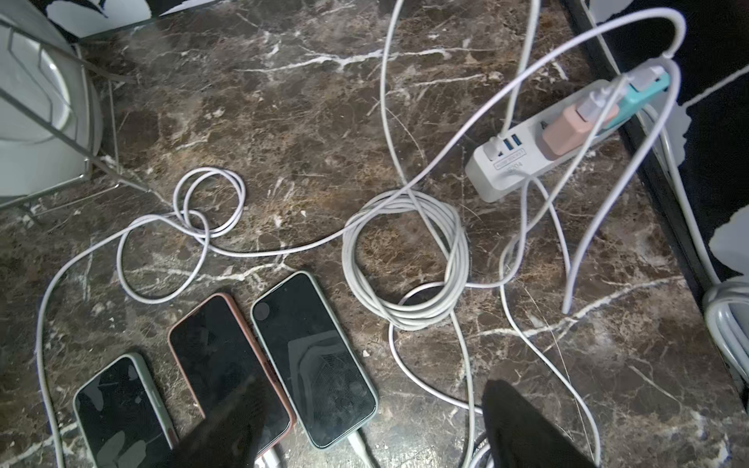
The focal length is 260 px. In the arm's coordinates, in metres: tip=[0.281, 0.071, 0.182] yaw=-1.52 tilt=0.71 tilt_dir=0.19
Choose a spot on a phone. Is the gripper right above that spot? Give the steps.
Phone: at (326, 382)
Going straight down, the gripper lands at: (392, 338)
Error right in the image ~ -0.064 m
Error up in the image ~ -0.038 m
Image right, in the arm's axes = (cos(yaw), sin(yaw)) = (cos(-1.52), sin(-1.52)) = (0.051, -0.999)
Image up, in the arm's axes = (-sin(yaw), cos(yaw)) = (0.999, 0.051)
Move = error right * image right + error up * image up = -0.064 * (0.051, -0.999) + (-0.038) * (0.999, 0.051) = (-0.041, 0.062) m
New position = tip + move = (0.281, 0.071) + (-0.041, 0.062) = (0.240, 0.133) m
Length of the move = sqrt((-0.041)**2 + 0.062**2) = 0.074 m
Lined up (within 0.02 m)? 0.074 >= 0.02, so no
